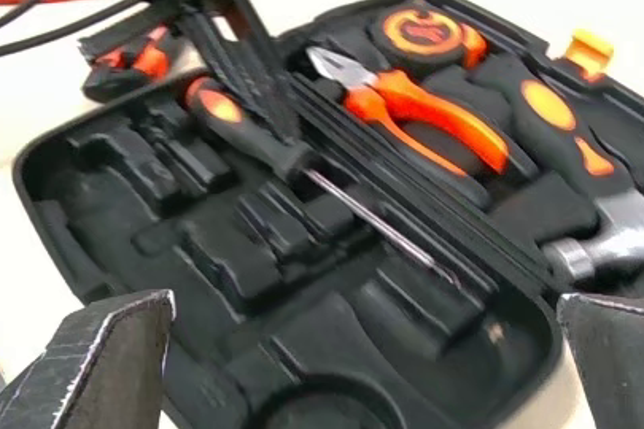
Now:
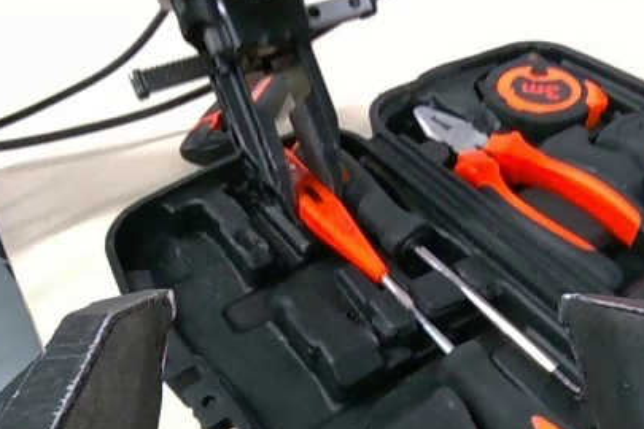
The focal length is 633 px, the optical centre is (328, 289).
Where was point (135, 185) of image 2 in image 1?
[36, 122]
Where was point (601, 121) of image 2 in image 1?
[477, 61]
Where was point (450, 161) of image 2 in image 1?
[341, 97]
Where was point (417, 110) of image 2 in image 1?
[311, 50]
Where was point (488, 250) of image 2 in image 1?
[376, 177]
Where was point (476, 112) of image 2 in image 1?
[366, 52]
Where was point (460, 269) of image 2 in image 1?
[349, 193]
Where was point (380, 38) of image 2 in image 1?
out of view
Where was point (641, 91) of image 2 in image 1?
[513, 34]
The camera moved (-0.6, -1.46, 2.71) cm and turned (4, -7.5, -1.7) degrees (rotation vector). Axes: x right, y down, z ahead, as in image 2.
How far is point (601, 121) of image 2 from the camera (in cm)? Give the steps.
Same point in image 1: (477, 61)
Lens distortion: small
With the camera's turn undone = (477, 61) rotated by (-4, 7.5, 1.7) degrees = (570, 107)
Shift in x = 570 - 601 = -31 px
Pixels from centre = 570 - 328 = 242 px
Depth = (focal length * move right - pixels from centre * move ahead) / shift = (633 * (-0.6) - 242 * 2.71) / (-31) = (-379.8 - 655.82) / (-31) = -1035.62 / (-31) = 33.4 cm
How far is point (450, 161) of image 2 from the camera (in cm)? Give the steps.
Same point in image 1: (341, 97)
Lens distortion: small
With the camera's turn undone = (341, 97) rotated by (-4, 7.5, 1.7) degrees = (429, 144)
Shift in x = 429 - 450 = -21 px
Pixels from centre = 429 - 328 = 101 px
Depth = (focal length * move right - pixels from centre * move ahead) / shift = (633 * (-0.6) - 101 * 2.71) / (-21) = (-379.8 - 273.71) / (-21) = -653.51 / (-21) = 31.1 cm
